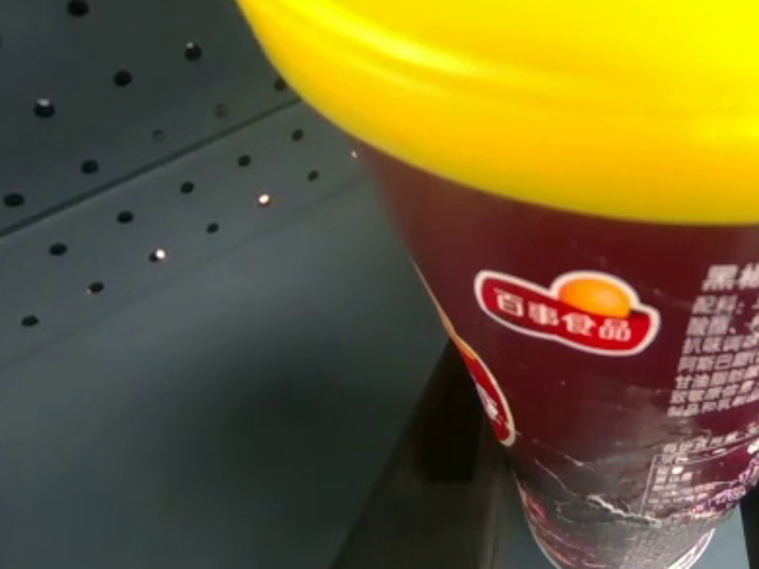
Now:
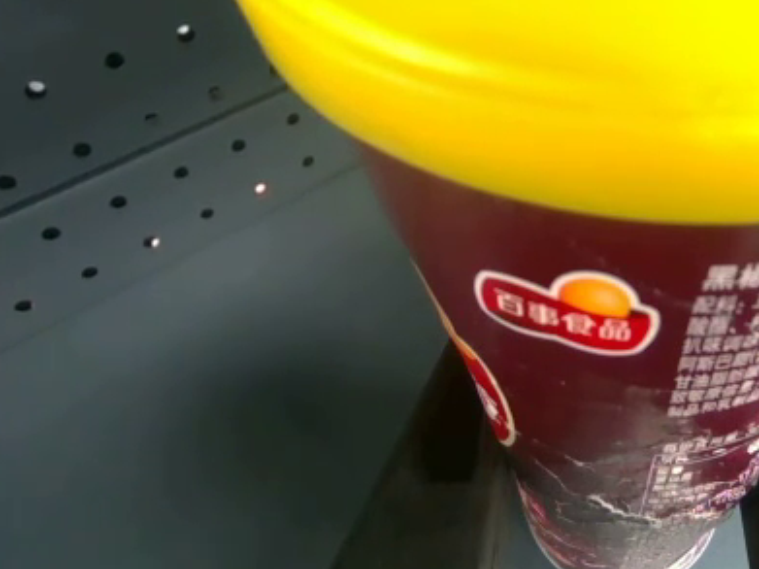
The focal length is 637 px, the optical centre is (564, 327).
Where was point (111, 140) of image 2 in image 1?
[118, 158]
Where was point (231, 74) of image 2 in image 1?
[238, 90]
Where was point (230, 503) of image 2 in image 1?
[235, 520]
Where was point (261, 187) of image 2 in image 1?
[264, 198]
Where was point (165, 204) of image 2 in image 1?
[171, 219]
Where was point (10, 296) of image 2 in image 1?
[17, 311]
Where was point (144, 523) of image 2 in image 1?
[150, 539]
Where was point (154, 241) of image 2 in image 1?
[159, 255]
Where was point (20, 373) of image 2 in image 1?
[26, 388]
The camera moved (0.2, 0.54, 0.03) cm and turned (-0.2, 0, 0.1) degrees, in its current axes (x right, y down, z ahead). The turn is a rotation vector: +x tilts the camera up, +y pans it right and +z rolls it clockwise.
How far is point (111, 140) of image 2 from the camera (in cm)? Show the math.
Match in image 1: (118, 158)
Lens distortion: small
Without the rotation = (118, 158) rotated by (0.2, 0, -0.1) degrees = (117, 156)
Shift in y = 156 - 140 = 16 px
Pixels from centre = 156 - 327 = -171 px
Depth = (focal length × move down - pixels from centre × move ahead) / shift = (637 × 0.54 - (-171) × 0.03) / 16 = (343.98 - (-5.13)) / 16 = 349.11 / 16 = 21.8 cm
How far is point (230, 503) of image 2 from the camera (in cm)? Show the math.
Match in image 1: (235, 520)
Lens distortion: small
Without the rotation = (235, 520) rotated by (0.2, 0, -0.1) degrees = (236, 518)
Shift in y = 518 - 503 = 15 px
Pixels from centre = 518 - 327 = 191 px
Depth = (focal length × move down - pixels from centre × move ahead) / shift = (637 × 0.54 - 191 × 0.03) / 15 = (343.98 - 5.73) / 15 = 338.25 / 15 = 22.6 cm
